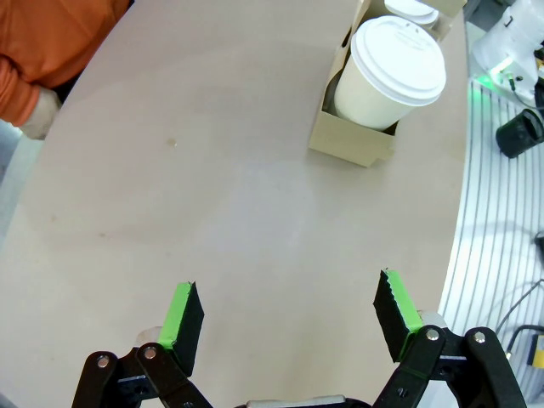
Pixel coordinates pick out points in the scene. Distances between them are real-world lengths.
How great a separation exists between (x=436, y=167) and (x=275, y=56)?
27.9 cm

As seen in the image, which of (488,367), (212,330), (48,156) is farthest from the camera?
(48,156)

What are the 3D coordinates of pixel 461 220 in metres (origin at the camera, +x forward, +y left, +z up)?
(0.532, -0.375, -0.024)

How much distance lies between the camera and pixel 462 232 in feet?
1.73

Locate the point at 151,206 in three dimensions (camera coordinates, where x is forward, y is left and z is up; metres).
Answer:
(0.361, 0.148, 0.003)

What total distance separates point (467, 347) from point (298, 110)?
0.36m

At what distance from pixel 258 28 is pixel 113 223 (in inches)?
14.06

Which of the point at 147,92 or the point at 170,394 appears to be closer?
the point at 170,394

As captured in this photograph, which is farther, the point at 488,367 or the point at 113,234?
the point at 113,234

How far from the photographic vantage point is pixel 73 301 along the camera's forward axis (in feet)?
1.08

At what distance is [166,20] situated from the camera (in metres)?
0.43

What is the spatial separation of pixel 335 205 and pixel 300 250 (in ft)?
0.23

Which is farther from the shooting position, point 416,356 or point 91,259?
point 91,259

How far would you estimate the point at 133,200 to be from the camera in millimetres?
361

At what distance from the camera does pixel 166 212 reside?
1.182 feet

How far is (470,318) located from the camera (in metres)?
0.48

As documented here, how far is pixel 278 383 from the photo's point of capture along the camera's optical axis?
321 millimetres

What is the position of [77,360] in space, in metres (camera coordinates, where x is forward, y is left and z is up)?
(0.313, 0.254, -0.200)

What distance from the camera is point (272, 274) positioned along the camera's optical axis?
0.35 metres

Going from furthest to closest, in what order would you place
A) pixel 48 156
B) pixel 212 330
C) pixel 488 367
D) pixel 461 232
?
pixel 461 232, pixel 48 156, pixel 212 330, pixel 488 367

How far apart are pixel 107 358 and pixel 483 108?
2.725ft

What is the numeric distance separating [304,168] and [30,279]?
41.1cm

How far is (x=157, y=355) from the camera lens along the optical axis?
3.48 inches
